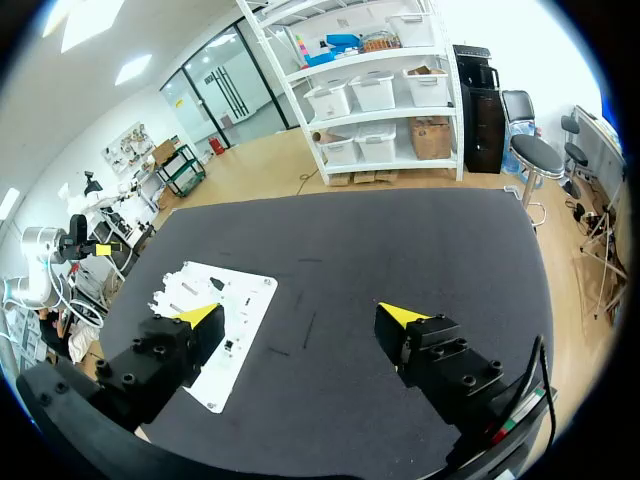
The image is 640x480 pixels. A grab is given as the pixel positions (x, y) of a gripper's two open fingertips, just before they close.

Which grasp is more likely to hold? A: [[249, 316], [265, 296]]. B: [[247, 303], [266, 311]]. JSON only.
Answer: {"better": "B", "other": "too_narrow"}

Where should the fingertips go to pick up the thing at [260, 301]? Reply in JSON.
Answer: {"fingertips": [[243, 329], [271, 284]]}

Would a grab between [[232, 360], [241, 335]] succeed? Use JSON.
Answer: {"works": true}

